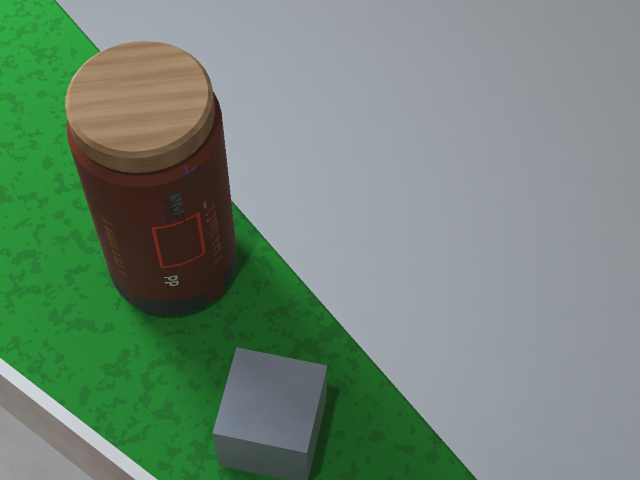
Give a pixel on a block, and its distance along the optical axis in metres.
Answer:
[270,415], 0.526 metres

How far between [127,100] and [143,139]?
2.2 centimetres

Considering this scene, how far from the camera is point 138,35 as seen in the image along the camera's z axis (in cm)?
159.3

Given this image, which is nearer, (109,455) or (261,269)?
(109,455)

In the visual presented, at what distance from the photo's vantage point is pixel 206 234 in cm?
54.4

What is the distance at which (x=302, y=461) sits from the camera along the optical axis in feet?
1.734

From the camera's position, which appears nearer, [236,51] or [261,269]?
[261,269]

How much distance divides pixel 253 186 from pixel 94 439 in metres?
0.990

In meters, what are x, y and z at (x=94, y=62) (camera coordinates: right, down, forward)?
(-0.099, -0.078, 0.499)

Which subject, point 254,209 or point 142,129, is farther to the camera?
point 254,209

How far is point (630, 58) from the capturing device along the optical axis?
1.579 metres

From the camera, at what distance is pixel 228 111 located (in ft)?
5.008

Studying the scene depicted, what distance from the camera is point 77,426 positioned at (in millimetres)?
491

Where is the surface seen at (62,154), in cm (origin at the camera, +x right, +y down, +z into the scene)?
(-14.9, -4.9, 65.4)

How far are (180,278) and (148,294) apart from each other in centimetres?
2.4

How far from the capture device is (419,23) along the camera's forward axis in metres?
1.608

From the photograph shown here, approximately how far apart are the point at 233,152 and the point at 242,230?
2.866ft

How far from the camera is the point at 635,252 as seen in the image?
1.421 meters
